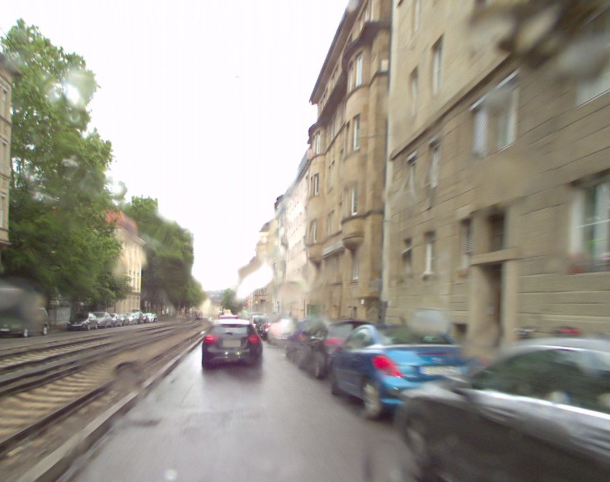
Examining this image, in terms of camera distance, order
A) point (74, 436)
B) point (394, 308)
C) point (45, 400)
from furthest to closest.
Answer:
1. point (394, 308)
2. point (45, 400)
3. point (74, 436)

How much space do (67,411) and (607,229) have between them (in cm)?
1058

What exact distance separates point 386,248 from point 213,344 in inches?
550

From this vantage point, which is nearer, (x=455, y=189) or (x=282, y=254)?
(x=455, y=189)

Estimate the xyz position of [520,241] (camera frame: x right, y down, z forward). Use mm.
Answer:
(4786, 116, 12898)

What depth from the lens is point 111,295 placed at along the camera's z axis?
183 ft

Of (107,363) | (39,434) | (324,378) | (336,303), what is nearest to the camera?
(39,434)

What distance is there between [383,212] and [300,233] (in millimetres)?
26406

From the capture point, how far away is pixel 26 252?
121 feet

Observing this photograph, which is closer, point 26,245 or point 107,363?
point 107,363

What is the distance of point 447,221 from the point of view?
17073 mm

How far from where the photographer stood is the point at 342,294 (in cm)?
3139

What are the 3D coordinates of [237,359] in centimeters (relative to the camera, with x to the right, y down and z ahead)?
(-190, 318, 1356)

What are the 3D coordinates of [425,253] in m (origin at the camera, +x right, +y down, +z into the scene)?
(4.02, 0.54, 18.99)

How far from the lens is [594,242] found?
10.8 metres

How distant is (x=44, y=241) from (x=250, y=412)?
113ft

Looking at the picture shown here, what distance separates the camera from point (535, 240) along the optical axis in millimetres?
12365

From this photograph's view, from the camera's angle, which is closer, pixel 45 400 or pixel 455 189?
pixel 45 400

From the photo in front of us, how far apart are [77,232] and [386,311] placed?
76.6ft

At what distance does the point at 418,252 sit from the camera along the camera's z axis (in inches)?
763

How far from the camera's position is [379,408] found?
7.41 meters

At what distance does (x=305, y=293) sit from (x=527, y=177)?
30.9 meters

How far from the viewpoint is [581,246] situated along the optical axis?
37.6 feet
